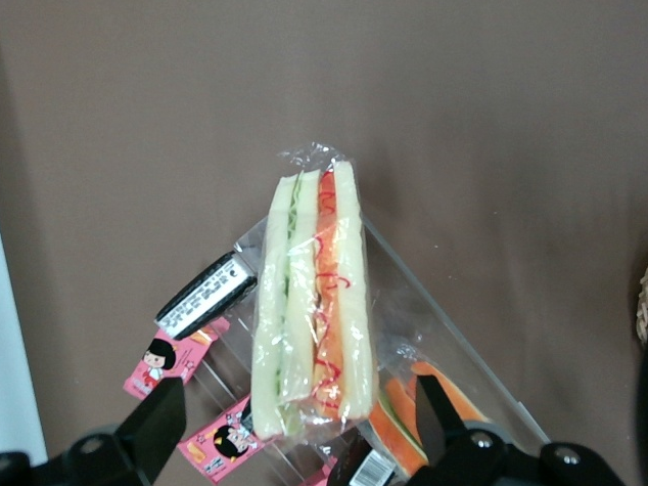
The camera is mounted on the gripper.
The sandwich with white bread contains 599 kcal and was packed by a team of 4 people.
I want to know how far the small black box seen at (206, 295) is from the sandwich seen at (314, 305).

About 121 mm

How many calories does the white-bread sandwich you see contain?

599 kcal

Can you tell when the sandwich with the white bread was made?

No, I can't tell from the photo when it was made.

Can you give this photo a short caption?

Wrapped sandwich and snacks in a clear container

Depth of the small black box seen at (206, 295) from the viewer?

About 272 mm

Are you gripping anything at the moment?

No, the jaws look open and empty

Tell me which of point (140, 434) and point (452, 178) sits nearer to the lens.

Point (140, 434)

